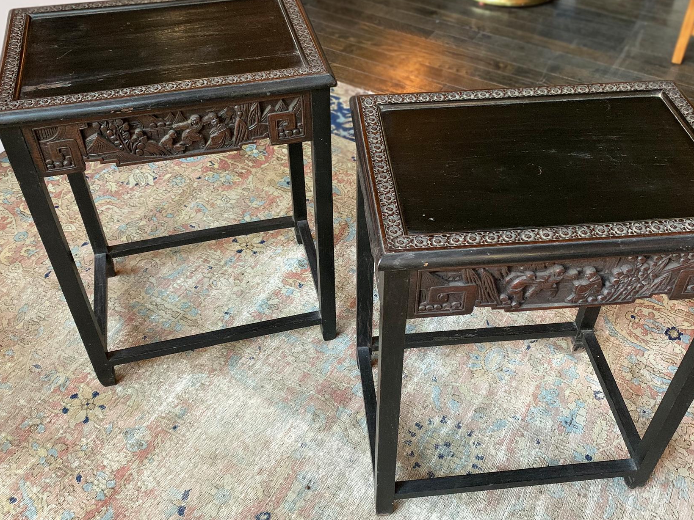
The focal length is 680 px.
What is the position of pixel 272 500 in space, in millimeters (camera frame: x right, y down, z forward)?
(-172, 557, 1594)

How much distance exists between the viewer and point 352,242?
2.25m

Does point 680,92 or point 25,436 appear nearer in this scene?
point 680,92

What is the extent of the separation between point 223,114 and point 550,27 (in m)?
2.52

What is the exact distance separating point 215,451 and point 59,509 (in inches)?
14.2

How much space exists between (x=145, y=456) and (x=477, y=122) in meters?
1.11

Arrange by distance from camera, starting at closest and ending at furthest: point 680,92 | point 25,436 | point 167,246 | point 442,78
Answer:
point 680,92 < point 25,436 < point 167,246 < point 442,78

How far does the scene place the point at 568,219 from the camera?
3.81 feet

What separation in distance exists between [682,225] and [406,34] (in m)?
2.47

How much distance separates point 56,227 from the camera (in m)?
1.52

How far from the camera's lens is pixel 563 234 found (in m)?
1.12

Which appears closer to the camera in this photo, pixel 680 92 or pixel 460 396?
pixel 680 92

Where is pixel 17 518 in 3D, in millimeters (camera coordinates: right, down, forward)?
(-741, 582, 1581)

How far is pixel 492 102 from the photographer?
142cm

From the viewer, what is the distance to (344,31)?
3.37 meters

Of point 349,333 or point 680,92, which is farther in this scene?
point 349,333

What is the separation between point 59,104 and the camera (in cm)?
135

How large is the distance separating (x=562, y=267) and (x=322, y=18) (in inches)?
106

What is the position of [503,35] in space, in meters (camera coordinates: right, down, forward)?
(0.78, -1.12, 3.35)

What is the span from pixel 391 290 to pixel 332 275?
64 centimetres

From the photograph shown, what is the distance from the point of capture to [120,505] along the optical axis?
159 centimetres

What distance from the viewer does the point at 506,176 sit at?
125 cm

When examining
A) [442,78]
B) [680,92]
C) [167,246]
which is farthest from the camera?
[442,78]
